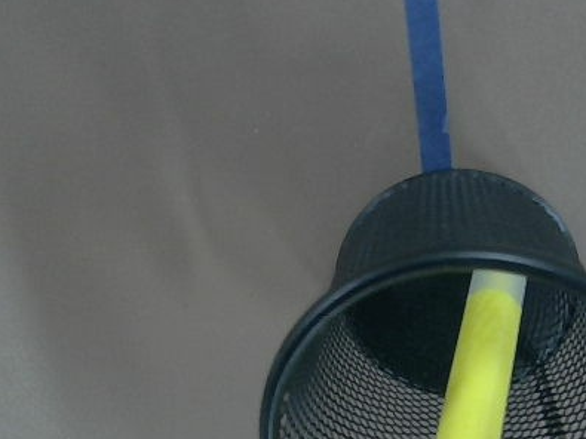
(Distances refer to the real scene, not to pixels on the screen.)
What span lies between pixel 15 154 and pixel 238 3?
3.79 inches

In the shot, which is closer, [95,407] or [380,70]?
[380,70]

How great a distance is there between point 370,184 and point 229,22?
6.9 centimetres

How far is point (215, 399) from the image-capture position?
10.32 inches

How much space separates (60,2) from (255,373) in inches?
5.65

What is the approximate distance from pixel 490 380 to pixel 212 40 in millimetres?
136

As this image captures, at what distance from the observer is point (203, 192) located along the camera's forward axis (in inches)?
9.48

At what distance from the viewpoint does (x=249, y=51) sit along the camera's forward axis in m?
0.225

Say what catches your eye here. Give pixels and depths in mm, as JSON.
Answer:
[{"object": "cup", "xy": [379, 230], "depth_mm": 195}, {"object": "yellow pen", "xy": [469, 438], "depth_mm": 155}]

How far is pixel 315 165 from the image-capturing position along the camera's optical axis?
230 millimetres

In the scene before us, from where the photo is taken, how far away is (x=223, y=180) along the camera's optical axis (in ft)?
0.782

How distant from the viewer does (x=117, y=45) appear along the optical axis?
233 mm

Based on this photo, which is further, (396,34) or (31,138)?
(31,138)

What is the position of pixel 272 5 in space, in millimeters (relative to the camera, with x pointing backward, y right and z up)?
(-219, -6, 67)

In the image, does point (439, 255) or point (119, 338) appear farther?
point (119, 338)

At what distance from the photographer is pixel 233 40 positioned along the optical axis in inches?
8.85

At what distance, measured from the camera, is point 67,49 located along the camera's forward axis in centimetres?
23.7

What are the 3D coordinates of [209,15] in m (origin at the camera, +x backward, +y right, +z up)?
(-0.224, -0.026, 0.065)
